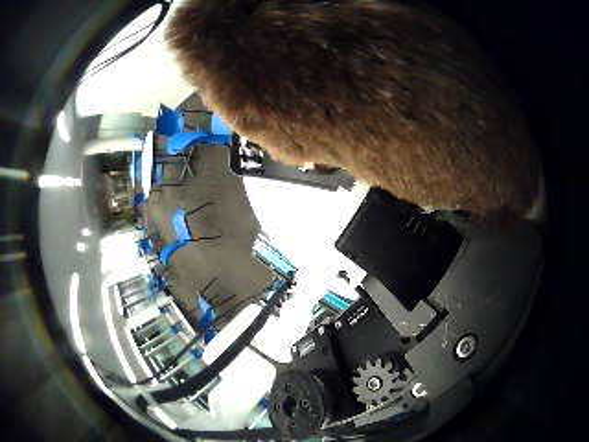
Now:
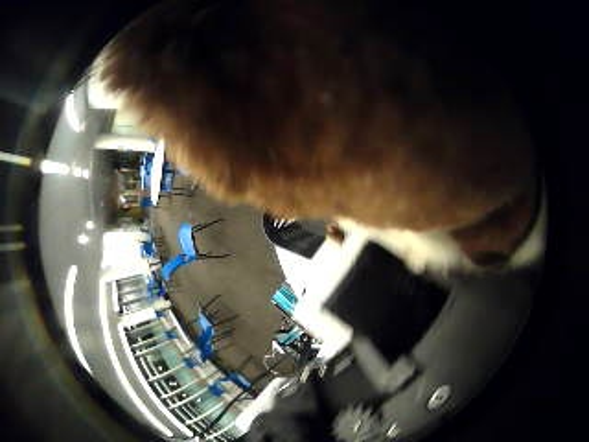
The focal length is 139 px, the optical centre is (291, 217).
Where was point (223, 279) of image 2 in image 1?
[218, 260]
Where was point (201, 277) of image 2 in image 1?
[197, 261]
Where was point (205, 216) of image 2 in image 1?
[194, 202]
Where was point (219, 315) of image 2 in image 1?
[219, 299]
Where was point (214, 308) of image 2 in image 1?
[212, 292]
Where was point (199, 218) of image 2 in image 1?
[189, 204]
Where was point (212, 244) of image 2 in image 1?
[204, 227]
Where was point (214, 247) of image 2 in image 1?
[205, 230]
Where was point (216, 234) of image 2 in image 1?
[206, 217]
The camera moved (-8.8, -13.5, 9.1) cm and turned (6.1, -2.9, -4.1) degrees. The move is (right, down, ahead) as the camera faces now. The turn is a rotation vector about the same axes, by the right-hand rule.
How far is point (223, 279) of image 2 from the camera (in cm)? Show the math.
In image 1: (218, 260)
Lens distortion: too large to triangulate
Depth by eye ≈ 199.7 cm
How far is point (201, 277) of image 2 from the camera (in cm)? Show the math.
In image 1: (197, 261)
Lens distortion: too large to triangulate
Depth by eye ≈ 238.8 cm
